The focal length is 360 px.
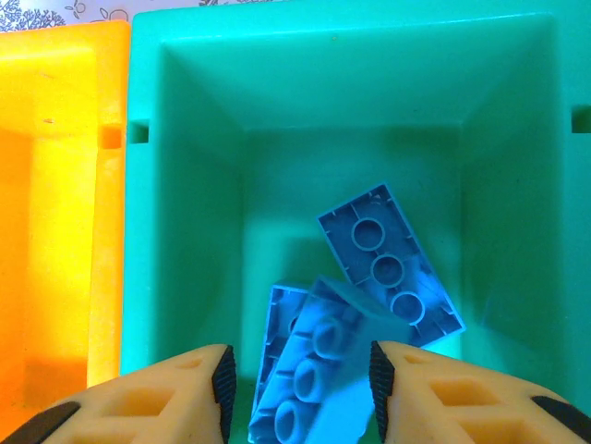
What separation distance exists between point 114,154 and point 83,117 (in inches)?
2.99

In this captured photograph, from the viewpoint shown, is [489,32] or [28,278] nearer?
[489,32]

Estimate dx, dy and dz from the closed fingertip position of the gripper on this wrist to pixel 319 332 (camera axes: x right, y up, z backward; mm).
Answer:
(6, 0, -21)

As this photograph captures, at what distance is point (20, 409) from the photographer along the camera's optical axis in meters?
0.184

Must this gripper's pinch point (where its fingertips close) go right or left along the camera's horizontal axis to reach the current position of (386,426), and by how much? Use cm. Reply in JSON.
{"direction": "right", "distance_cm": 1.9}

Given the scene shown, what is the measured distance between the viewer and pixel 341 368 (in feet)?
0.357

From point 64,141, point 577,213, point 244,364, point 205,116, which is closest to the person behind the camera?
point 577,213

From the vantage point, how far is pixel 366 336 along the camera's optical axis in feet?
0.363

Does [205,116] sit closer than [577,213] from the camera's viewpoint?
No

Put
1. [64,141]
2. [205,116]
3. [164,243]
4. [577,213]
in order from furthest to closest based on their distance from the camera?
[64,141] > [205,116] > [164,243] > [577,213]

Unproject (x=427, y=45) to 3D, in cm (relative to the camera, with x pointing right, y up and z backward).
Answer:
(3.6, 4.9, -9.9)

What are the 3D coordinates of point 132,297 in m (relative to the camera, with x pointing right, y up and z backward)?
(-0.045, -0.020, -0.097)

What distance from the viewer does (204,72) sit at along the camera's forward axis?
115mm

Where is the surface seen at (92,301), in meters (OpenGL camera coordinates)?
(-0.058, -0.022, -0.101)

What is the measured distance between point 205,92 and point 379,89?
0.203ft

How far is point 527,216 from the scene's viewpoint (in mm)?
97

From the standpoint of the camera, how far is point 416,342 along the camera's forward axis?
0.137m

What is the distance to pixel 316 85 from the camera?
0.409 feet

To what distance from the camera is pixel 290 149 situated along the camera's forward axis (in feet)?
0.558

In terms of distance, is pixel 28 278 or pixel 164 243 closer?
pixel 164 243

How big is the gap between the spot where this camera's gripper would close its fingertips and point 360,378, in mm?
27

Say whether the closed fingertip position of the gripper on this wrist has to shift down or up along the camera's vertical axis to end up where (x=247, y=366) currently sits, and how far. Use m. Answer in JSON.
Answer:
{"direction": "down", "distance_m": 0.032}

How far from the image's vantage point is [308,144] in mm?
169

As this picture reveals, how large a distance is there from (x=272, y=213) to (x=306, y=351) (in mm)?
71

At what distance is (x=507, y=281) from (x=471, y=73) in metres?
0.066

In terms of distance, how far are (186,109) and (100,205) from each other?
0.039 m

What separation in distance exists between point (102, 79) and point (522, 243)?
129 mm
